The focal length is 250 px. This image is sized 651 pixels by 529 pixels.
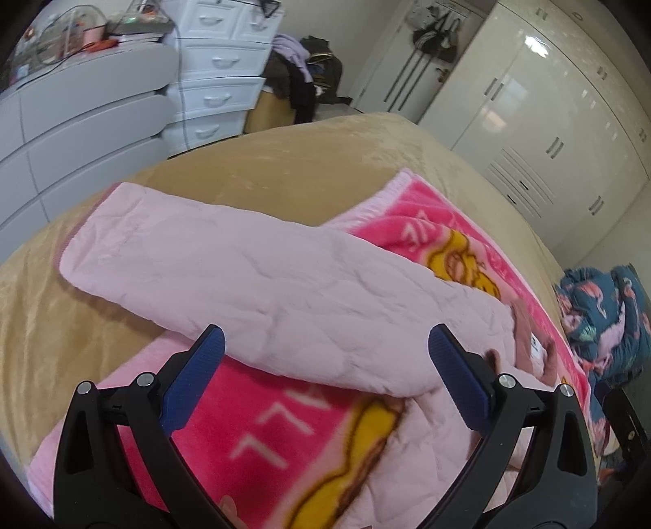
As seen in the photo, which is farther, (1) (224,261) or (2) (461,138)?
(2) (461,138)

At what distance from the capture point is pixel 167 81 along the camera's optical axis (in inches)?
23.34

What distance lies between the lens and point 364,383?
18.3 centimetres

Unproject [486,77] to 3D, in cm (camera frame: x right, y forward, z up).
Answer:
(145.9, 144.8, 164.2)

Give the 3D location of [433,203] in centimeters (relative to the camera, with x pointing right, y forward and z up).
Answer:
(26.0, 55.1, 13.3)

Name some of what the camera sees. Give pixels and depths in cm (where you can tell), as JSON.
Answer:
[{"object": "tan bedspread", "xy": [305, 162], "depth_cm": 44.9}, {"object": "grey cabinet", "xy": [81, 121]}]

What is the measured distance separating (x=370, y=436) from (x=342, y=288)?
0.150 meters

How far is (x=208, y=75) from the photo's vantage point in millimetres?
772

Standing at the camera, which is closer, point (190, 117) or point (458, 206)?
point (458, 206)

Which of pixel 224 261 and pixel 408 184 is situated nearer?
pixel 224 261

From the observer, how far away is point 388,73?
236.5 centimetres

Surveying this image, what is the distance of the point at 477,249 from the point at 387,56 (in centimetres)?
300.6

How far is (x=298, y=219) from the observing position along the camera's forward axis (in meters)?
0.341

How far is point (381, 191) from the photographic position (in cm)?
47.5

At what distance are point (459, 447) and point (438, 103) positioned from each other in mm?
2536

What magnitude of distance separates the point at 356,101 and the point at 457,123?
1.451 meters

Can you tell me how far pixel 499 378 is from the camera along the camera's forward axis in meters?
0.062

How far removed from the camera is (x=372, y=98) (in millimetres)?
2661
